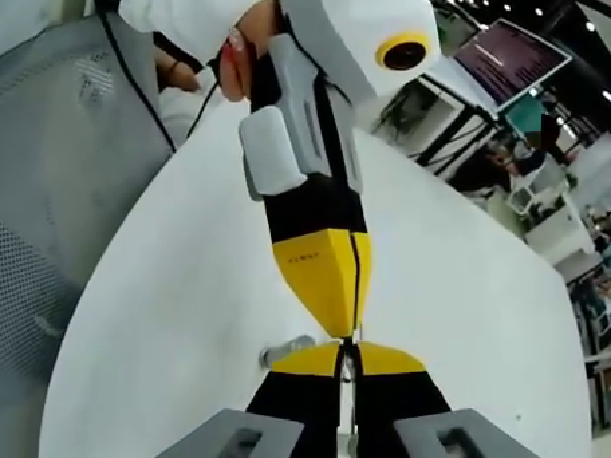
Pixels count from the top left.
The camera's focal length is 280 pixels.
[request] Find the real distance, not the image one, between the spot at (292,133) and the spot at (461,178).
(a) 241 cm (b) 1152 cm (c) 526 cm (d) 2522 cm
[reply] (a) 241 cm
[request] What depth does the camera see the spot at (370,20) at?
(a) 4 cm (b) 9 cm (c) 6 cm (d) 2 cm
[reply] (b) 9 cm
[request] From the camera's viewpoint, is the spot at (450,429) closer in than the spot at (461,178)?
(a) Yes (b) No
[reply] (a) Yes
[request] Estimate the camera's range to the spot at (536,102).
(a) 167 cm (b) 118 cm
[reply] (b) 118 cm
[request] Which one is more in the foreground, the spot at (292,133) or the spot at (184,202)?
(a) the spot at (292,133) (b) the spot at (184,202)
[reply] (a) the spot at (292,133)
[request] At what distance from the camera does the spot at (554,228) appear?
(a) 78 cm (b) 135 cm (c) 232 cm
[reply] (c) 232 cm
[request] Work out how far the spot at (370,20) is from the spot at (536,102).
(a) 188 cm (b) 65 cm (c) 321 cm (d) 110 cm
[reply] (a) 188 cm
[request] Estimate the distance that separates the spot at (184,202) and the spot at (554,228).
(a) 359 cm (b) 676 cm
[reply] (a) 359 cm
